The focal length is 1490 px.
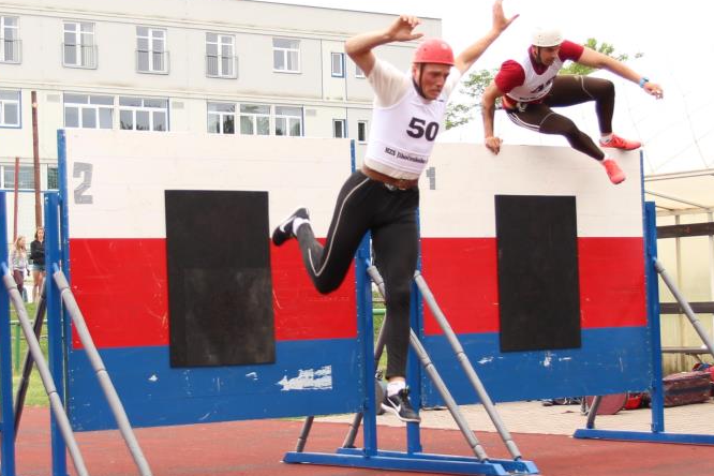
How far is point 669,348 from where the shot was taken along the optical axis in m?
19.2

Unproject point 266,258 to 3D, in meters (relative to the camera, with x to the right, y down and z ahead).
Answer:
(-0.69, 0.16, 11.40)

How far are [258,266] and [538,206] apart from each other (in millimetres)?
3008

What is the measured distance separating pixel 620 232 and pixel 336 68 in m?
57.2

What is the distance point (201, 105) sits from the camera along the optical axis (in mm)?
67012

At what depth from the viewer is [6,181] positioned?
6376cm

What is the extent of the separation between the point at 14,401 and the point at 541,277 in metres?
4.68

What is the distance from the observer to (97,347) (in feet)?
34.0

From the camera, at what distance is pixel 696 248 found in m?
21.1

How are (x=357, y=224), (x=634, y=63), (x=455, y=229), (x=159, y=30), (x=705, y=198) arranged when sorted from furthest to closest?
1. (x=159, y=30)
2. (x=634, y=63)
3. (x=705, y=198)
4. (x=455, y=229)
5. (x=357, y=224)

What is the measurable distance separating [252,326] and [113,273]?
1226 mm

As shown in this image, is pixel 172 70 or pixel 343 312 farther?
pixel 172 70

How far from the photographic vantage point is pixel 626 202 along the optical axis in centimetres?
1393

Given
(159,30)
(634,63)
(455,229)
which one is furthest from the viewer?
(159,30)

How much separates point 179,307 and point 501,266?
10.5 ft

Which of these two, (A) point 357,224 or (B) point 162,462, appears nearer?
(A) point 357,224

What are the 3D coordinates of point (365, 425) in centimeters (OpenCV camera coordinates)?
(6, 153, 1225)

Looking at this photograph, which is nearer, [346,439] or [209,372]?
[209,372]

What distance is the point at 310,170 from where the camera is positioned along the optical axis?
38.5 feet

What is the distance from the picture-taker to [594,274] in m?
13.5

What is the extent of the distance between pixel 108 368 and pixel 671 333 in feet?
38.1

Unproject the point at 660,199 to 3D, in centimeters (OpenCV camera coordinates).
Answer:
(427, -53, 2128)

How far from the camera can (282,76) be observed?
69020mm
